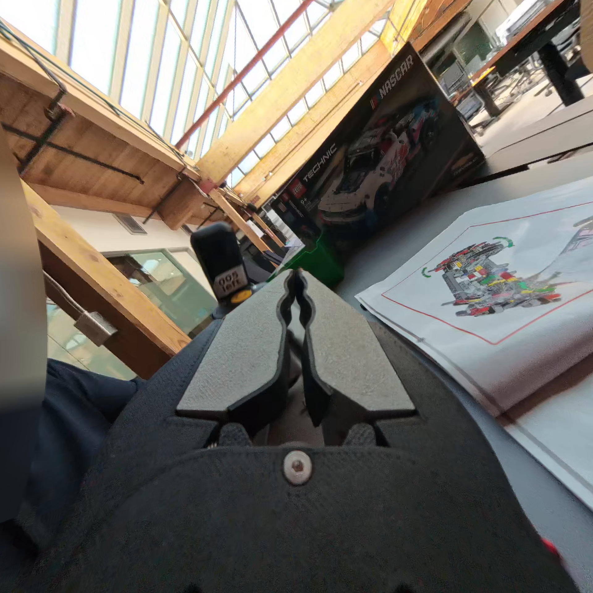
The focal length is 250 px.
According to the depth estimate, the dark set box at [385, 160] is 0.571 m from the camera.
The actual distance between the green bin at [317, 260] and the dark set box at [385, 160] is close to 0.282 m.
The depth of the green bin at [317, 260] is 0.542 m.
